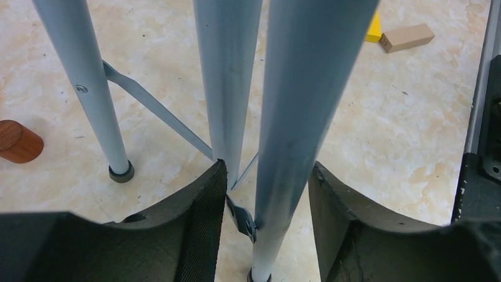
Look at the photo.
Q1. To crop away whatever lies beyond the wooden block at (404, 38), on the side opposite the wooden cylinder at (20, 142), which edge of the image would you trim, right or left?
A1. right

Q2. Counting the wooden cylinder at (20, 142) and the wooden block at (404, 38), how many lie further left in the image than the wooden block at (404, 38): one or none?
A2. one

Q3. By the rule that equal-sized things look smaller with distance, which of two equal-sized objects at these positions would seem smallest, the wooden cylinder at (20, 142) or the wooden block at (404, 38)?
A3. the wooden block

